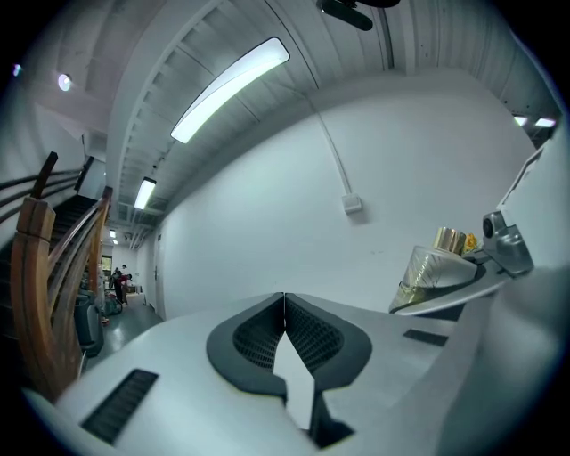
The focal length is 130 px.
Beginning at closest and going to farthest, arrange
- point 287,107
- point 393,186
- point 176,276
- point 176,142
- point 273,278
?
point 393,186
point 273,278
point 287,107
point 176,142
point 176,276

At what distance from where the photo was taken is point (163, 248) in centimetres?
196.4

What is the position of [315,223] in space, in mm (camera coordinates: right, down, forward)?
(164, -24, 738)

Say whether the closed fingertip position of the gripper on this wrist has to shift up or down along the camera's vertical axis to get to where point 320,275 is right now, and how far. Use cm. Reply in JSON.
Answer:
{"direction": "down", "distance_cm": 20.0}

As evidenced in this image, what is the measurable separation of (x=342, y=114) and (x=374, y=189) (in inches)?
26.07

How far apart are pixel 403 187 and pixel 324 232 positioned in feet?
1.580

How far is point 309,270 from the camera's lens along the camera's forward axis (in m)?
0.703

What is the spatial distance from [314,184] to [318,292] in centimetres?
61.4

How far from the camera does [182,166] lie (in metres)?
1.581

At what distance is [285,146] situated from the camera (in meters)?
0.963

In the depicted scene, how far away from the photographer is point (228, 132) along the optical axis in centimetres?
128.6

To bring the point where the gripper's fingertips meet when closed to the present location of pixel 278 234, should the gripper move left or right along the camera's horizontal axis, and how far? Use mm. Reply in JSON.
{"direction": "left", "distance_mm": 58}

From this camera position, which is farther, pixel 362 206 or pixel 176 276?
pixel 176 276

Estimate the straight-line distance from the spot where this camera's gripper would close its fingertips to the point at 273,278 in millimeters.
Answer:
737

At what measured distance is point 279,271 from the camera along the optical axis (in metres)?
0.786

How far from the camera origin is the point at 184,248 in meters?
1.458

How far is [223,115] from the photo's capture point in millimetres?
1080

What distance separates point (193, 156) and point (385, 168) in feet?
6.824

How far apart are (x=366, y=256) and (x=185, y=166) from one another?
7.687 feet

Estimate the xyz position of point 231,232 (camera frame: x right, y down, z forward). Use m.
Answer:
(-0.454, 0.038, 1.059)

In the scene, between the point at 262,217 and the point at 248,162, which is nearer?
the point at 262,217

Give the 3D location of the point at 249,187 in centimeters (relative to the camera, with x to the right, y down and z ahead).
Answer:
(-29.8, -32.6, 105.4)

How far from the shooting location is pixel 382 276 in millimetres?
531

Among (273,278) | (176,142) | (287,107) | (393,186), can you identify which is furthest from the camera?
(176,142)

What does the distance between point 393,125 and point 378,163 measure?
34.6cm

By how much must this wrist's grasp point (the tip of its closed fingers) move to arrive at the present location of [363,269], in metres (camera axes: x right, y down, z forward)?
(0.363, 0.149, 0.468)

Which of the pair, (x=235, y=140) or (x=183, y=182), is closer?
(x=235, y=140)
